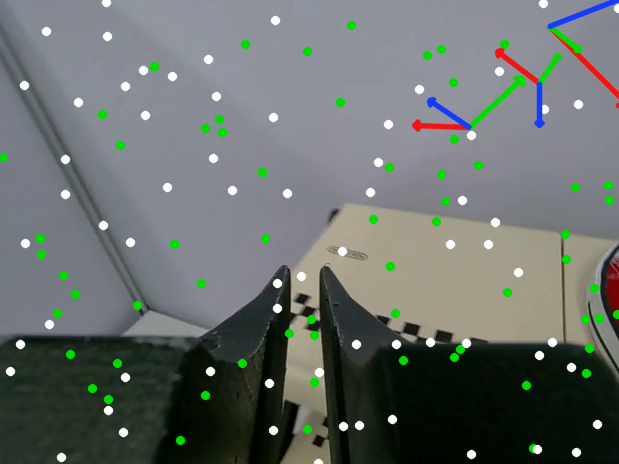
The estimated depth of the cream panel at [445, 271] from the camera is 36 cm.
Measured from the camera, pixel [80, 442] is 3 cm away.
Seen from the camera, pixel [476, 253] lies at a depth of 38 cm.
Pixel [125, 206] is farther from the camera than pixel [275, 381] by 71 cm.
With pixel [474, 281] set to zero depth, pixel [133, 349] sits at -31 cm.
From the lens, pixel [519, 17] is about 36 cm away.
